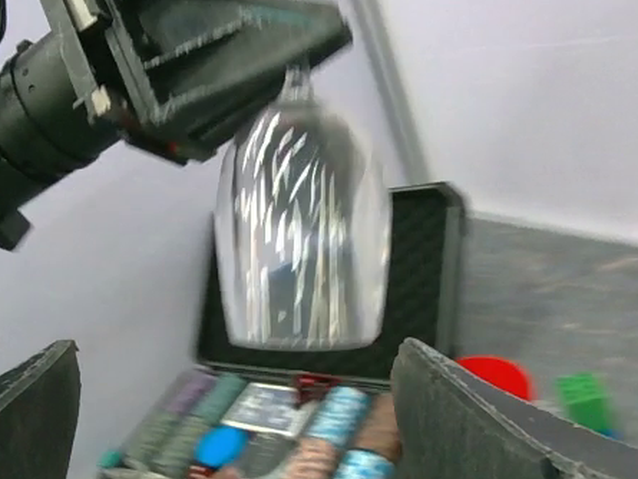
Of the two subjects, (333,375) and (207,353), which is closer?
(333,375)

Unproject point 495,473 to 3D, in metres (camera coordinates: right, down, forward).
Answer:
(0.025, 0.034, 0.091)

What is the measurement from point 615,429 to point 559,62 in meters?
0.418

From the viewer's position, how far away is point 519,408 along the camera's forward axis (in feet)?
0.341

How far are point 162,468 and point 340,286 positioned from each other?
47.0 centimetres

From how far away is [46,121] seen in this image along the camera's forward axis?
266 millimetres

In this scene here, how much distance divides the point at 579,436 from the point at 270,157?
0.160 metres

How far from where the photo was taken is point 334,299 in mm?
228

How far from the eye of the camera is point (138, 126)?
9.76 inches

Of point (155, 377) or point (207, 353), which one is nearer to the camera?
point (207, 353)

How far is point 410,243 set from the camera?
0.669 m

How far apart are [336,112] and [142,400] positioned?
0.680m

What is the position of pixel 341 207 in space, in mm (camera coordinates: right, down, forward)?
(7, -11, 229)

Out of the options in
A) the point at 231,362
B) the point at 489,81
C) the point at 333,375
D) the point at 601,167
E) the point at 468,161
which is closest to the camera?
the point at 333,375

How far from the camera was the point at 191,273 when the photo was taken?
0.827 m

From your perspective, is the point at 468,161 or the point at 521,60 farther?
the point at 468,161

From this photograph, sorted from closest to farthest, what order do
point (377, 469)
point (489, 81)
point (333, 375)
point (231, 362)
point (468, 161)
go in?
1. point (377, 469)
2. point (333, 375)
3. point (231, 362)
4. point (489, 81)
5. point (468, 161)

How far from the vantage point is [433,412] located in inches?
4.67

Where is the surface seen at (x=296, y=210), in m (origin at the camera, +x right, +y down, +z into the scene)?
(-0.009, -0.010, 0.226)

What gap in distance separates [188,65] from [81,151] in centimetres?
6.9

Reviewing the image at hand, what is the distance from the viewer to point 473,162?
3.097ft

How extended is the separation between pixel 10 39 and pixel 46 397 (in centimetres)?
64.2

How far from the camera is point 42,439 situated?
110 millimetres
